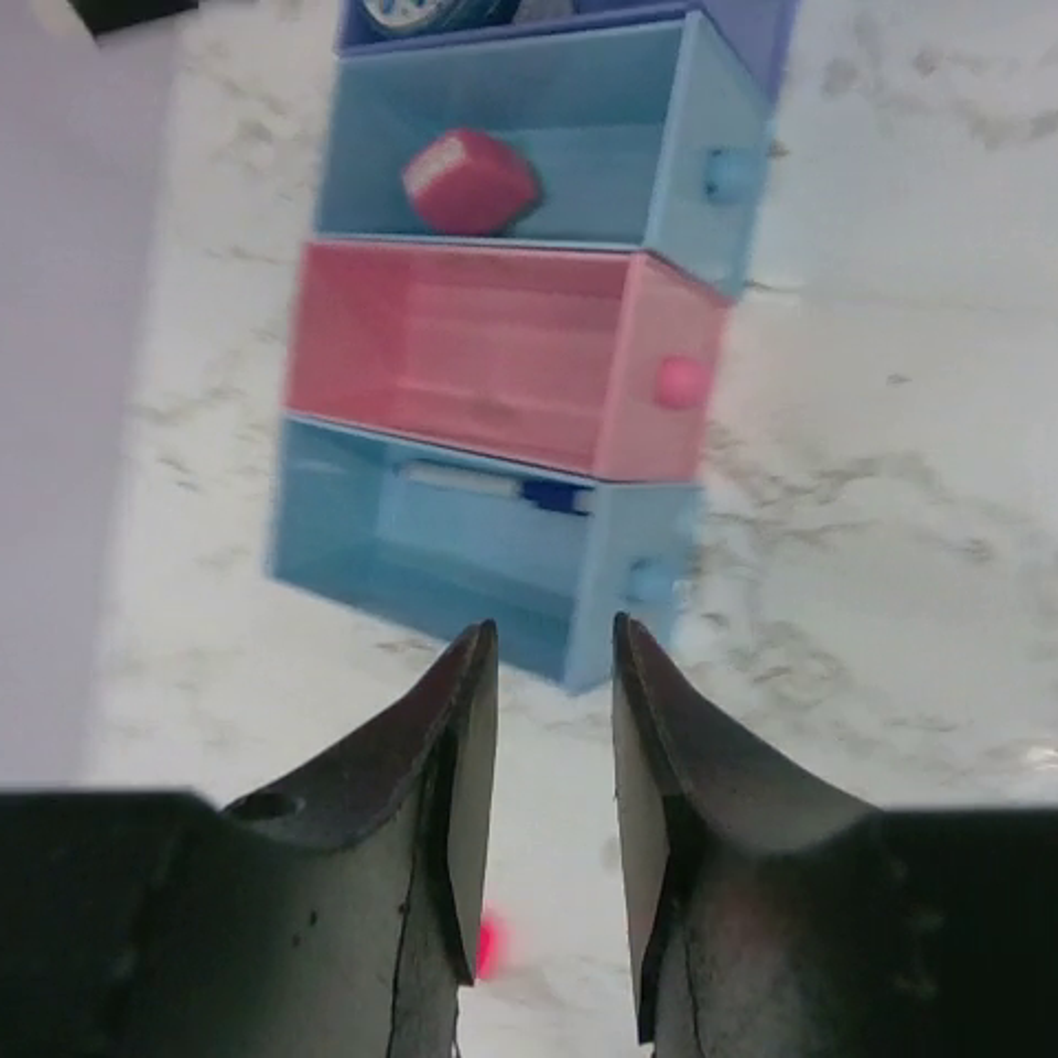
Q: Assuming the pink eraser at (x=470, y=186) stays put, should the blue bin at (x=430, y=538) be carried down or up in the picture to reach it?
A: up
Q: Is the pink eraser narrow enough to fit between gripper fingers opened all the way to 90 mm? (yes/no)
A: Yes
